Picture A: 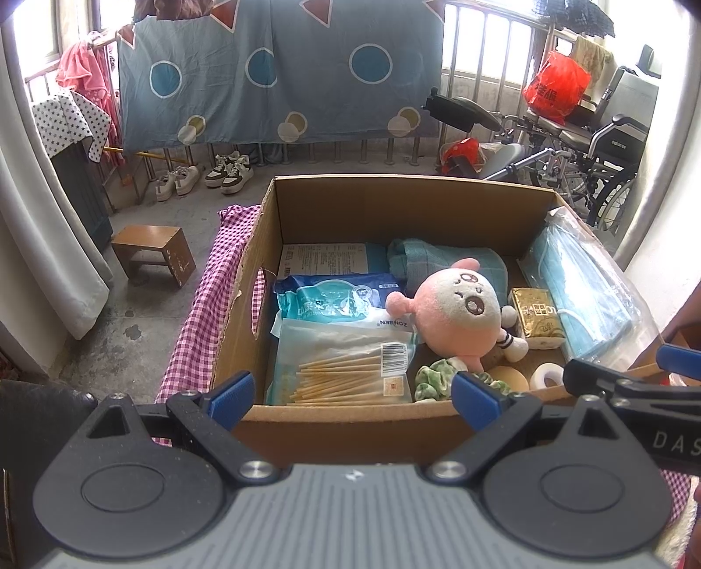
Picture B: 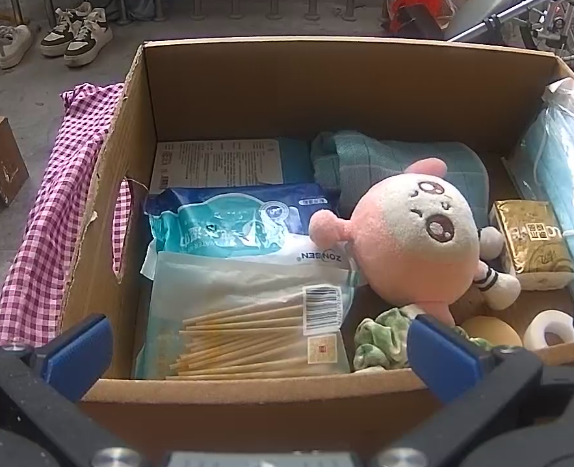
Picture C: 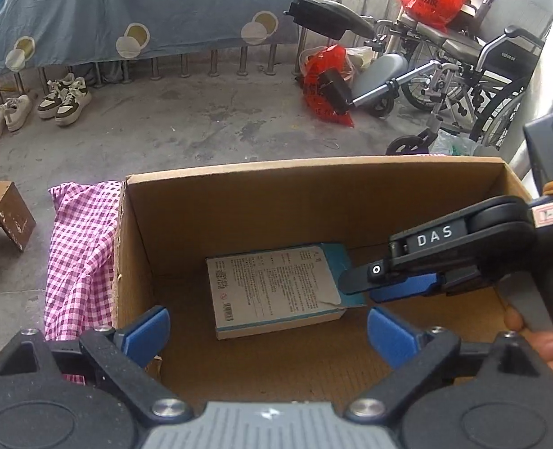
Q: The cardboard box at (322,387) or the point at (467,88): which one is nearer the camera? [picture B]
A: cardboard box at (322,387)
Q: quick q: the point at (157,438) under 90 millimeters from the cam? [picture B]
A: no
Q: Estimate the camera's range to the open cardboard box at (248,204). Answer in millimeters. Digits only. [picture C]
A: 251
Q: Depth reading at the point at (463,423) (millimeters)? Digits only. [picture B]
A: 72
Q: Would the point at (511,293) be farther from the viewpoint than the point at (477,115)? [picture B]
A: no
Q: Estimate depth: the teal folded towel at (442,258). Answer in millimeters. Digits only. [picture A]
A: 368
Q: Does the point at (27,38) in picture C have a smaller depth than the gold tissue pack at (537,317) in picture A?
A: no
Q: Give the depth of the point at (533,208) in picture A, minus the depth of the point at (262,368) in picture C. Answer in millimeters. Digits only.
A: 135
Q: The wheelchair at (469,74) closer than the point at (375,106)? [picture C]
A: yes
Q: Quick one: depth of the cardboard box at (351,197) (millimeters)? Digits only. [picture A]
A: 377
